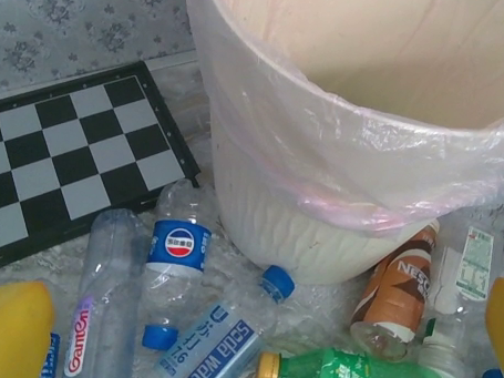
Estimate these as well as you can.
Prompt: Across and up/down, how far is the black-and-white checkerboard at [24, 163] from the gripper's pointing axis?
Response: 253 mm to the left; 144 mm down

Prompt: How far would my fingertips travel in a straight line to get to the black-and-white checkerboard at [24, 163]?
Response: 437 mm

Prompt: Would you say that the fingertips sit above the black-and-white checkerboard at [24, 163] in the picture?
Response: no

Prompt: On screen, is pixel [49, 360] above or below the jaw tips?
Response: below

